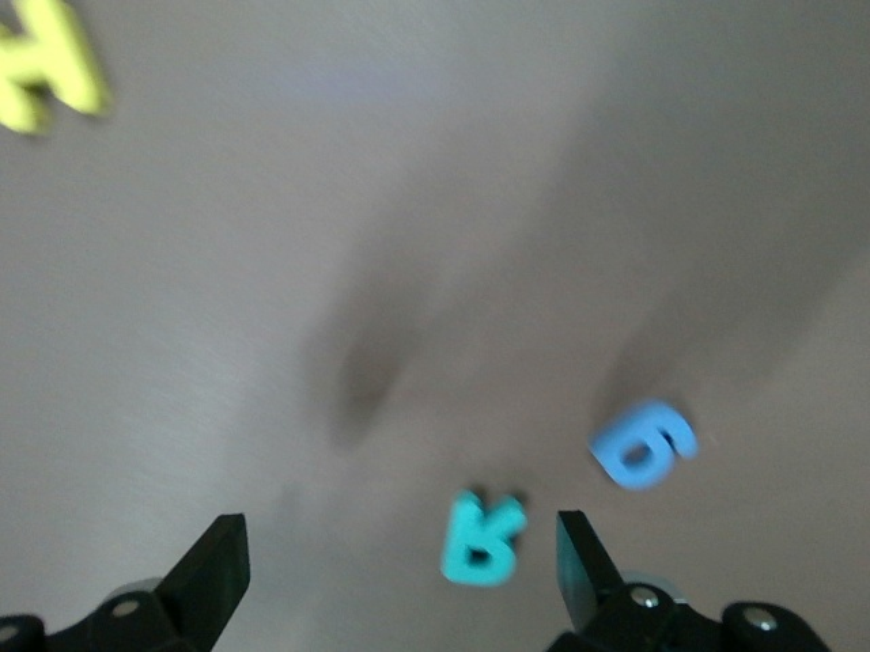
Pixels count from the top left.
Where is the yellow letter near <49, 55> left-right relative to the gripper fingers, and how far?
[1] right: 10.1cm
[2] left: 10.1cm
2
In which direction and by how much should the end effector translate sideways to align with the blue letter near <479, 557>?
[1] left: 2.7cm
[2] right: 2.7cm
2
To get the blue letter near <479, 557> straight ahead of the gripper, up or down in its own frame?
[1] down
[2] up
1
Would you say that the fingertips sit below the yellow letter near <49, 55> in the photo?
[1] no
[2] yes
2
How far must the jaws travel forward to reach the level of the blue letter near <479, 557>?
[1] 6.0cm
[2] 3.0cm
2
